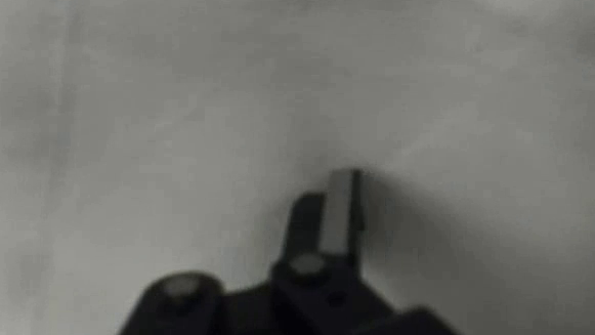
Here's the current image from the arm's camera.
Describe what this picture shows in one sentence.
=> A dark robotic gripper reaches in from the bottom edge over a plain, pale grey surface.
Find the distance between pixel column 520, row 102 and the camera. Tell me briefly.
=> 15.2 cm from the camera.
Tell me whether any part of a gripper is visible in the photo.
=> Yes, part of a gripper is visible.
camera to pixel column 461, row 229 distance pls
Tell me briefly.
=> 15.9 cm or so.
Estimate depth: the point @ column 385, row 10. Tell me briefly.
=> Roughly 15.5 cm from the viewpoint.
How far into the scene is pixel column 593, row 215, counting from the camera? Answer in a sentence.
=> The camera is 15.0 cm from pixel column 593, row 215.
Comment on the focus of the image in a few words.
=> Soft and blurry.
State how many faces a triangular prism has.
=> Five faces.
